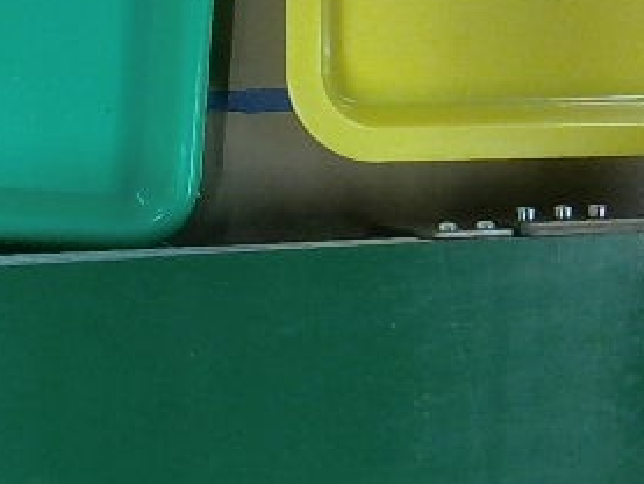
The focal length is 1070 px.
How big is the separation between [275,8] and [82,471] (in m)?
0.21

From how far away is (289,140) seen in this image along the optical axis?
466 mm

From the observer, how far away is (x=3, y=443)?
0.38m

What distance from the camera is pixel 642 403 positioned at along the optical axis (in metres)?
0.44

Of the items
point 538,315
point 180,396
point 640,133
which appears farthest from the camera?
point 640,133

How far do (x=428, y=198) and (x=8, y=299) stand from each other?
7.65 inches

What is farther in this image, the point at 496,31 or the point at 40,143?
the point at 496,31

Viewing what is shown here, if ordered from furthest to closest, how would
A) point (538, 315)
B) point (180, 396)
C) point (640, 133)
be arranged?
point (640, 133)
point (538, 315)
point (180, 396)

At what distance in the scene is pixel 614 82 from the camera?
493mm

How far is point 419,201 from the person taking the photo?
482 mm

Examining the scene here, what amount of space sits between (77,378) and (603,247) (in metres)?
0.21

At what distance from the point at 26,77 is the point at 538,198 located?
0.753ft

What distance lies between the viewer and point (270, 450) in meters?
0.41

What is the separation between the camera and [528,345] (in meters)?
0.42

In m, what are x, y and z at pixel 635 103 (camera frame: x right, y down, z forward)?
(0.135, -0.060, 0.493)

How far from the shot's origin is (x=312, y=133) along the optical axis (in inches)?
17.24

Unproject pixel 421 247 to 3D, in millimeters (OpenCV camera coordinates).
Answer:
(37, 2, 412)

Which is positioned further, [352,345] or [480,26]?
[480,26]

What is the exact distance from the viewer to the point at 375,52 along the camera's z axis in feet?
1.53

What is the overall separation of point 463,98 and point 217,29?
0.364 ft

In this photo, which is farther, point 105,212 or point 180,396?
point 105,212

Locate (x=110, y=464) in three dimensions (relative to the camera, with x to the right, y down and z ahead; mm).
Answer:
(-79, 83, 392)

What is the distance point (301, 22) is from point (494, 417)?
0.565 ft
